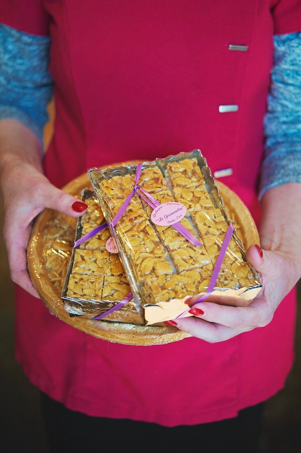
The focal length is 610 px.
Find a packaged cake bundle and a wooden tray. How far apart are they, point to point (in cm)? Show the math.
Packaged cake bundle: pixel (174, 235), depth: about 76.6 cm
Wooden tray: pixel (107, 325), depth: about 74.4 cm
Difference in the image plane: about 13.9 cm
Depth difference = 76.6 - 74.4 = 2.2 cm
Total distance = sqrt(difference in the image plane^2 + depth difference^2) = sqrt(13.9^2 + 2.2^2) = 14.1 cm
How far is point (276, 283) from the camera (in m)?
0.783
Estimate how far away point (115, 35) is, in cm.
82.4
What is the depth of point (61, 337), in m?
0.899
